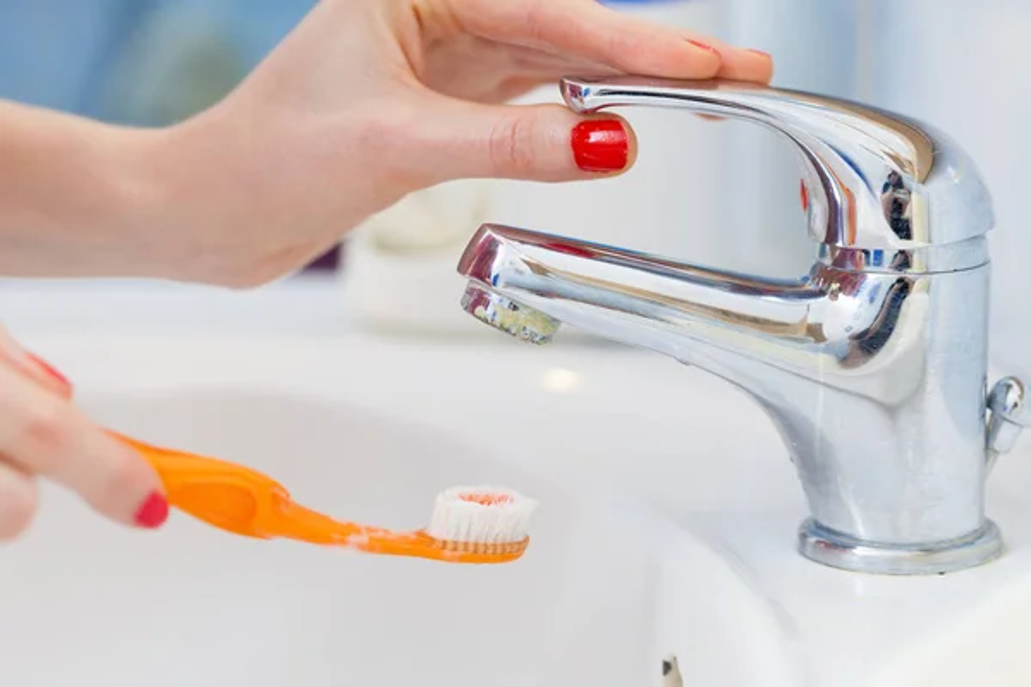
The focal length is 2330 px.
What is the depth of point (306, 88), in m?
0.655
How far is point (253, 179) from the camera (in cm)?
67.8
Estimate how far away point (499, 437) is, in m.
0.718
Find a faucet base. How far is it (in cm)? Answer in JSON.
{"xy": [899, 555], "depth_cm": 57.8}
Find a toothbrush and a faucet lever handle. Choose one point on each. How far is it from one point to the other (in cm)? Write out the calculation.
Toothbrush: at (289, 519), depth ≈ 56.8 cm
Faucet lever handle: at (837, 158), depth ≈ 55.9 cm
Difference in the image plane ≈ 15.9 cm
Depth difference = 56.8 - 55.9 = 0.9 cm
Total distance = √(difference in the image plane² + depth difference²) = √(15.9² + 0.9²) = 15.9 cm
